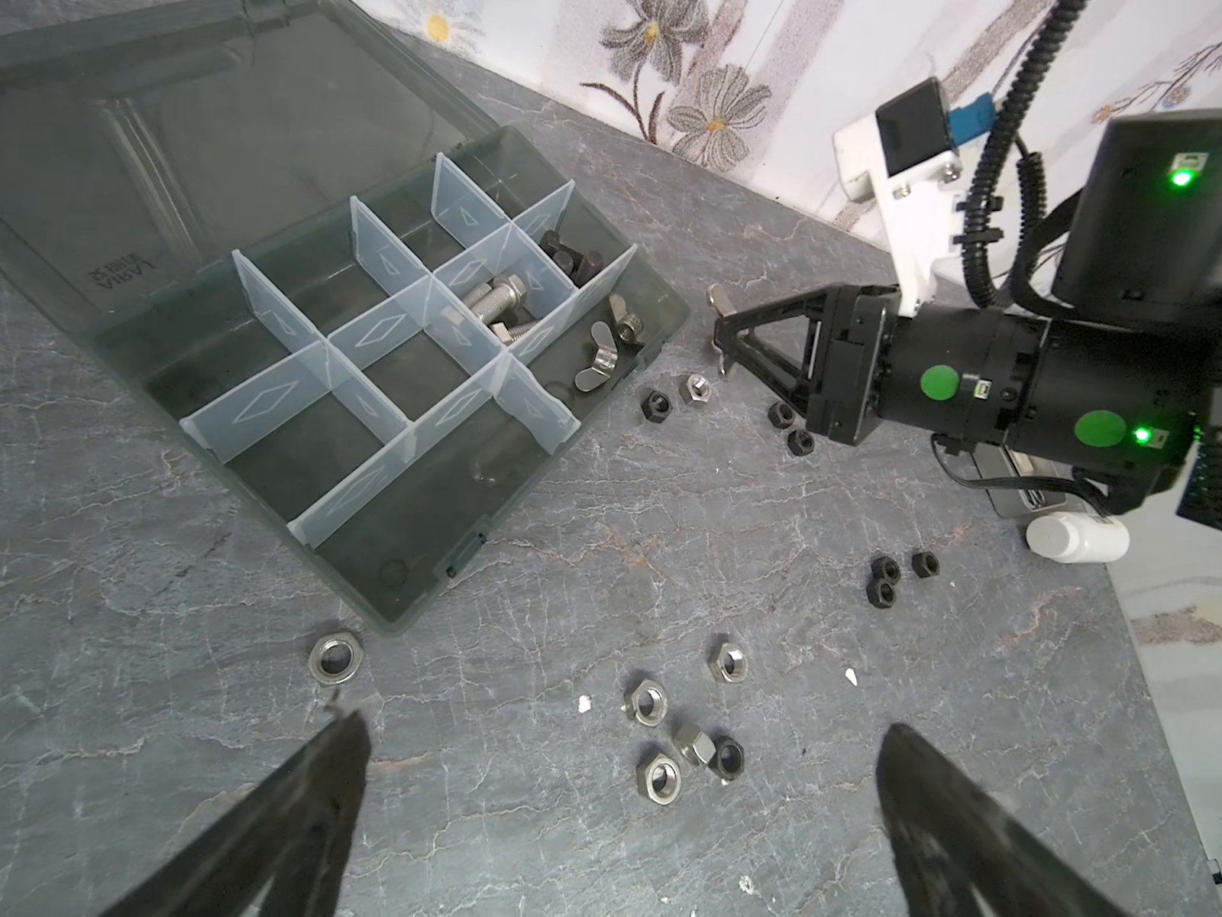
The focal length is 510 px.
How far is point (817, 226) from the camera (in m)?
0.605
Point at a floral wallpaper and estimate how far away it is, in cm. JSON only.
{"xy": [734, 81], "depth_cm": 52.0}
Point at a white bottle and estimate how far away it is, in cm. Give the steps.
Position in the image: (1065, 536)
Opposite edges: (1026, 537), (1129, 537)
Size in pixels = 1129 - 1026 = 103 px
Actual size ≈ 11.1 cm
Distance from the camera = focal length * actual size / size in pixels = 510 * 11.1 / 103 = 55.0 cm
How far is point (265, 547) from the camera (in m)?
0.276
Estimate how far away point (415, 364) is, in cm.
34.4
